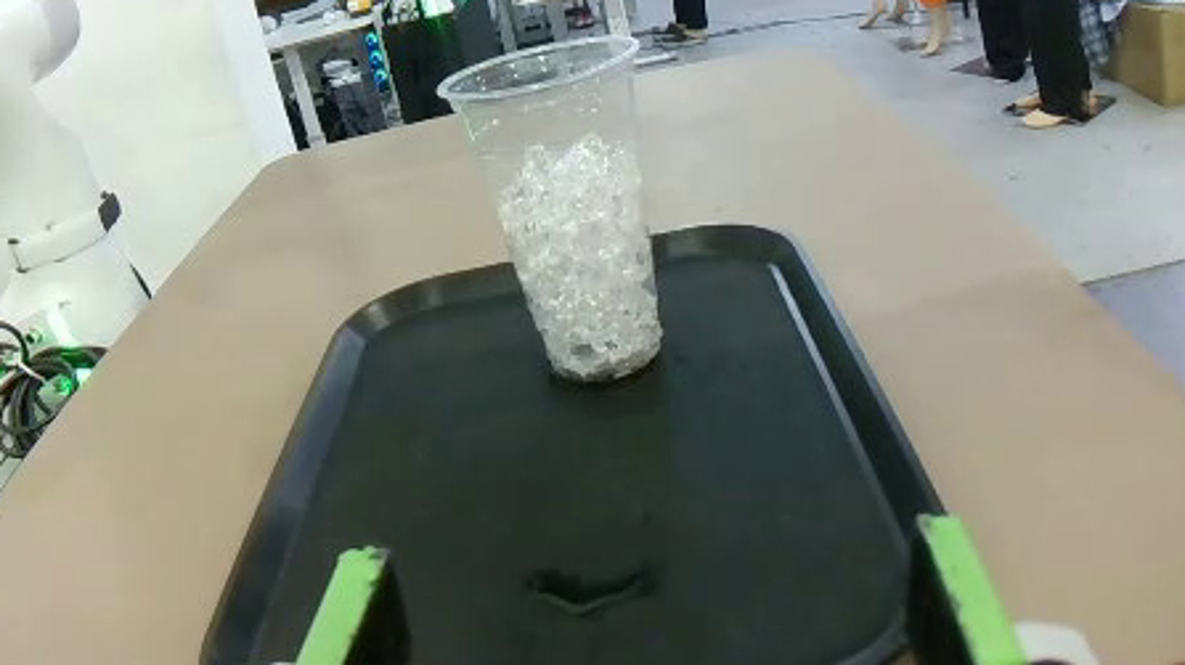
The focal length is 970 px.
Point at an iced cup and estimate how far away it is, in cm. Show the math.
Pixel: (576, 221)
Endpoints: (539, 49), (567, 376)
Size in pixels = √((567 − 539)² + (376 − 49)²) = 328 px
Physical size ≈ 14.7 cm
Distance from the camera = focal length × physical size ÷ size in pixels = 970 × 14.7 ÷ 328 = 43.5 cm
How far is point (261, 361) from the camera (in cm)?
54.4
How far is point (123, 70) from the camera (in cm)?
182.2
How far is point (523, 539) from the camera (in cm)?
34.6
